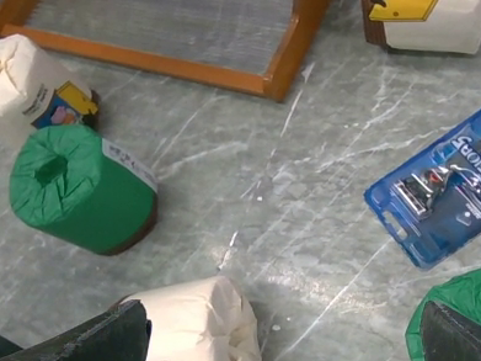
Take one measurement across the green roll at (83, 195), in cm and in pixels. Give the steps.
Real size ≈ 10.9 cm
Edges: (66, 239), (106, 140)
Apparent size = √((106 − 66)² + (239 − 140)²) = 107 px
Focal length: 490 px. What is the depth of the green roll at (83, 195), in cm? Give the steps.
Distance from the camera = focal length × real size ÷ apparent size = 490 × 10.9 ÷ 107 = 49.9 cm
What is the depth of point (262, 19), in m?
0.603
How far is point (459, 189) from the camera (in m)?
0.459
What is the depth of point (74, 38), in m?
0.658
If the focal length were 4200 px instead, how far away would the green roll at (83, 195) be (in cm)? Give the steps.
Distance from the camera = focal length × real size ÷ apparent size = 4200 × 10.9 ÷ 107 = 427.9 cm
